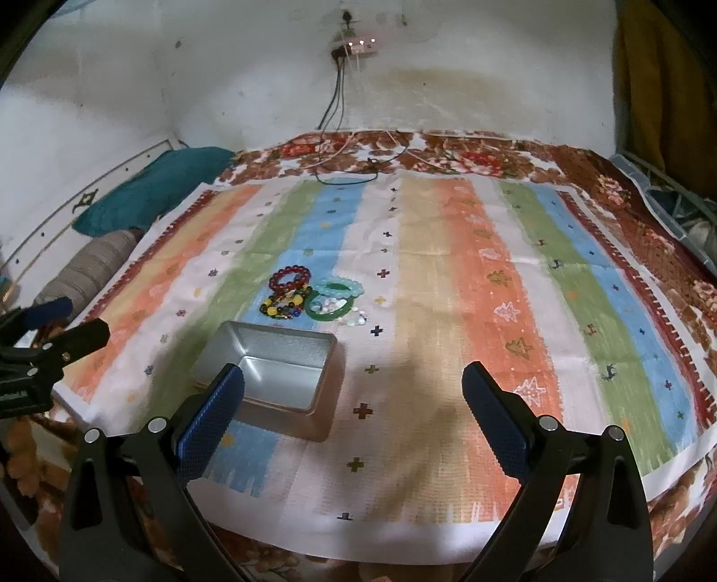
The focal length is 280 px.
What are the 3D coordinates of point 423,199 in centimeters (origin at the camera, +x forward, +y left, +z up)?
(63.0, -15.9, 22.7)

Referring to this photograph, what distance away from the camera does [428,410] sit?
0.26 meters

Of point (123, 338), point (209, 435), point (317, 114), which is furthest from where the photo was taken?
point (317, 114)

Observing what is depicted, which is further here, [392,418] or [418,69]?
[418,69]

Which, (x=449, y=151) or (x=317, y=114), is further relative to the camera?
(x=317, y=114)

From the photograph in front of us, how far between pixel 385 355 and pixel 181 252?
0.55 meters

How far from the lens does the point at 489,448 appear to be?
0.717 feet

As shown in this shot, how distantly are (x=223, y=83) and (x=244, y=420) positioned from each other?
1307 millimetres

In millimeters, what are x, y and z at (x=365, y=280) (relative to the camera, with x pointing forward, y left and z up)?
(426, -12, 19)

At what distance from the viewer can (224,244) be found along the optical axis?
1.853 ft

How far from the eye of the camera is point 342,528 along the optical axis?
0.551 ft

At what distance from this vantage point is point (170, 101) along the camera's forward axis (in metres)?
0.89

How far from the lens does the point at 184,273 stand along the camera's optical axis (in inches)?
19.46

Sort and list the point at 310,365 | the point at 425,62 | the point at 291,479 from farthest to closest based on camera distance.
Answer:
1. the point at 425,62
2. the point at 310,365
3. the point at 291,479

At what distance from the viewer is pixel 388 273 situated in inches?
17.00

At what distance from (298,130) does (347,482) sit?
117.9 centimetres

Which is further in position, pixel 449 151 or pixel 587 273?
pixel 449 151

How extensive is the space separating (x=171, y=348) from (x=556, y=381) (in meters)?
0.53

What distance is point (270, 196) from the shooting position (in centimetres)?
72.8

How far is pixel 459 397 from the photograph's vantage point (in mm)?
268

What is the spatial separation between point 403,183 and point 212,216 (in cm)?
54.7

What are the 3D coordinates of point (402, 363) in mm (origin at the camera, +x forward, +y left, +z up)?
(310, -52, -82)

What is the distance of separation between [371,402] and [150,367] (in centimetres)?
32.8
